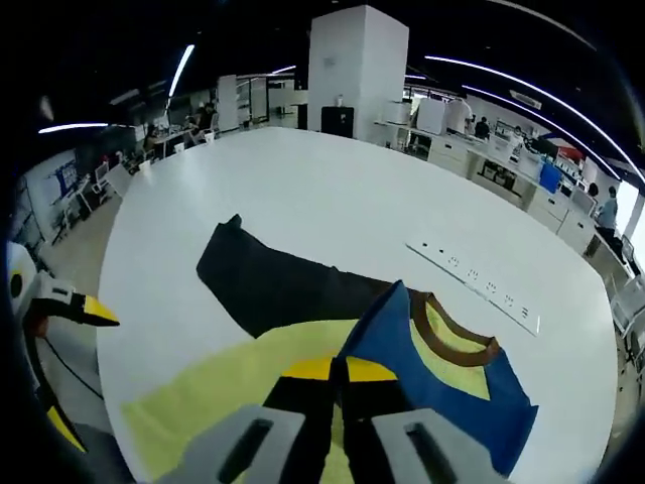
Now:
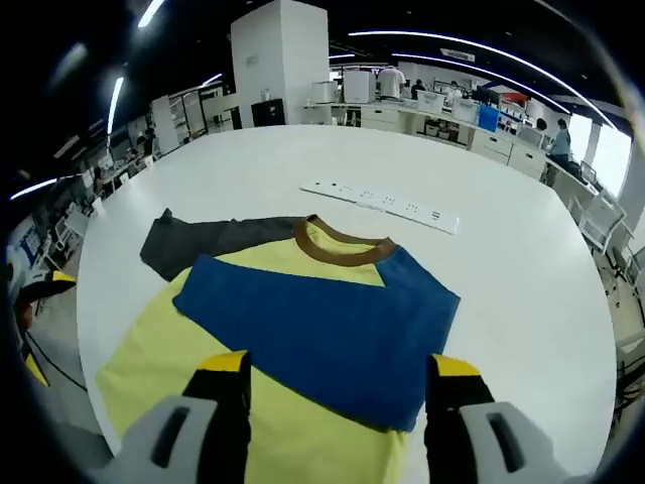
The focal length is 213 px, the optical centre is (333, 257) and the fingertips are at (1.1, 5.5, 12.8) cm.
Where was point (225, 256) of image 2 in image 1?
[334, 323]
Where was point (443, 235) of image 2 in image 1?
[529, 336]
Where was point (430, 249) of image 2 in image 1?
[519, 349]
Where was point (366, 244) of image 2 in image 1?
[478, 342]
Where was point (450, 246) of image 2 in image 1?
[533, 348]
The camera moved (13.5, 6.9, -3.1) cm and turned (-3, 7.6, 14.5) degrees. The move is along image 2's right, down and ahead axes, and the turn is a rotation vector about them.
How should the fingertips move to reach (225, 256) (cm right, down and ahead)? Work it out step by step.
Match in image 1: (334, 323)
Lens distortion: too large to triangulate
Depth by eye ≈ 27.0 cm
Right of the camera ≈ -15.2 cm
Down from the camera ≈ -0.1 cm
From the fingertips = (right, down, depth) - fingertips = (-15.2, -0.1, 27.0) - (1.1, 5.5, 12.8) = (-16.3, -5.6, 14.2) cm
Would closing now pinch that exact spot? no
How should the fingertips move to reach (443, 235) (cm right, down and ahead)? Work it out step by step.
Match in image 1: (529, 336)
Lens distortion: too large to triangulate
Depth by eye ≈ 28.7 cm
Right of the camera ≈ 16.5 cm
Down from the camera ≈ -3.3 cm
From the fingertips = (right, down, depth) - fingertips = (16.5, -3.3, 28.7) - (1.1, 5.5, 12.8) = (15.4, -8.8, 15.9) cm
Would closing now pinch that exact spot? no
